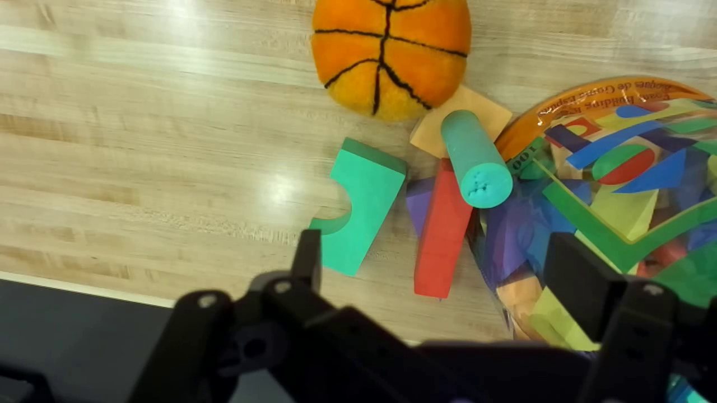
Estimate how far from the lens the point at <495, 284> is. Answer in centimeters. 38.6 cm from the camera.
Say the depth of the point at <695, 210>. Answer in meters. Somewhere near 0.237 m.
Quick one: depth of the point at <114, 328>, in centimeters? Somewhere near 209.4 cm.
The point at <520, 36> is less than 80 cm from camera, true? Yes.
